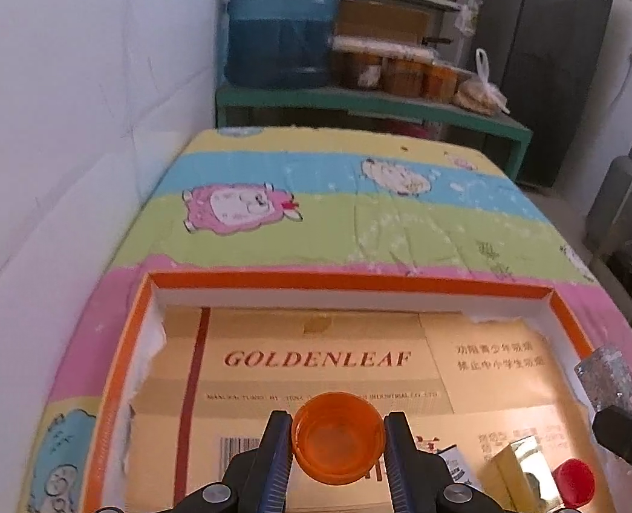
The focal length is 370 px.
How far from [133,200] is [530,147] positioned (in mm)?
2073

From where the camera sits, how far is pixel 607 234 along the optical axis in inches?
46.31

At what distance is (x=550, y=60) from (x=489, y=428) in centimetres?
206.7

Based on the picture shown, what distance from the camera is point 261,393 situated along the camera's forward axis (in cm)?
19.5

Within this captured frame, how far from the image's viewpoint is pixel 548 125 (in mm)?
1716

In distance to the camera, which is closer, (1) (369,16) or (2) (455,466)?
(2) (455,466)

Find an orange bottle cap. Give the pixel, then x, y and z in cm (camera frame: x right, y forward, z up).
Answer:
[338, 447], at (0.7, 11.0, -6.2)

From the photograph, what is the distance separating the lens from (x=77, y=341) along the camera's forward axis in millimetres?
219

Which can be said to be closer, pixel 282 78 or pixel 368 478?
pixel 368 478

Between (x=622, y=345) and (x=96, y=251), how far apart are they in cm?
48.1

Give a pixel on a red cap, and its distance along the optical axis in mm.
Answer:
(576, 480), 145 mm

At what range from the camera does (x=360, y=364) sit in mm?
218

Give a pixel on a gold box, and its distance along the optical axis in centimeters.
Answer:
(519, 471), 14.6 centimeters

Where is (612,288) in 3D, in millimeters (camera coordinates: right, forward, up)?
(1165, 1138, -67)

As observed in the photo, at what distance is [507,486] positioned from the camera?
0.151 m

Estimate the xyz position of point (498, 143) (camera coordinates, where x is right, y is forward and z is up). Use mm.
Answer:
(952, 1785, 648)

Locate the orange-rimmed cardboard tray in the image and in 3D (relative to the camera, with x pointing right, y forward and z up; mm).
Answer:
(348, 277), at (21, 240, -13)

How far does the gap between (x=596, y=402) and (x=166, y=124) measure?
0.533 metres

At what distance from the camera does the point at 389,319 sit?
0.821 ft

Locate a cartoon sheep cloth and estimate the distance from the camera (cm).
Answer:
(348,201), 39.4 cm

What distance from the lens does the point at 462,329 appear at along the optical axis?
0.824 ft

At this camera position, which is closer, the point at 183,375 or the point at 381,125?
the point at 183,375
